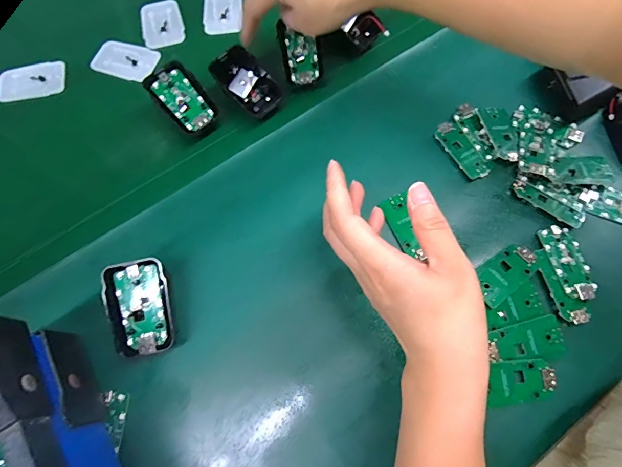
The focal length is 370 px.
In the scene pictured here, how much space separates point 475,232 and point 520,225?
40 mm

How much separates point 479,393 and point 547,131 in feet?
0.90

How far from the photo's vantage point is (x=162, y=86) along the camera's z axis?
36.6 centimetres

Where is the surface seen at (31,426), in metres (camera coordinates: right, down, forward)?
(-0.152, 0.106, 0.211)

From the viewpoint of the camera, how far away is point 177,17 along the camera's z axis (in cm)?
43.6

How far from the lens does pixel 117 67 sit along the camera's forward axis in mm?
415

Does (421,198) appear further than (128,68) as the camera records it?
No

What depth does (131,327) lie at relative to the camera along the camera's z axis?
0.931 ft

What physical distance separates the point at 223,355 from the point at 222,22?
362 mm

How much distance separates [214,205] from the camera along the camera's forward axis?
13.34 inches

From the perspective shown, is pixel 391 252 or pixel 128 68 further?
pixel 128 68

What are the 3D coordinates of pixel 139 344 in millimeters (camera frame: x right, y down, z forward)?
(-127, 83, 284)

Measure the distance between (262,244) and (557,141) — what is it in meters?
0.30

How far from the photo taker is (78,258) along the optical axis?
1.092 ft

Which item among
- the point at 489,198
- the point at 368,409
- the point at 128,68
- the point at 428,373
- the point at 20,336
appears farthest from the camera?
the point at 128,68

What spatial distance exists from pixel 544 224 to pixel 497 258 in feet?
0.18

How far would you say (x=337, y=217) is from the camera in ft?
0.71

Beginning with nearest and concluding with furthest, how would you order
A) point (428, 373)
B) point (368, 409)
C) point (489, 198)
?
1. point (428, 373)
2. point (368, 409)
3. point (489, 198)

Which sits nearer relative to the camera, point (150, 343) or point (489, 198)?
point (150, 343)

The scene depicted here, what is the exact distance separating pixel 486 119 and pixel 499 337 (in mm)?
204

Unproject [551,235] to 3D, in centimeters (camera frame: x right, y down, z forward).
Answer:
(20.7, 0.2, 31.0)

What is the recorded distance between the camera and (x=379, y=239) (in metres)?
0.21

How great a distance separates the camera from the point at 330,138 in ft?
1.17
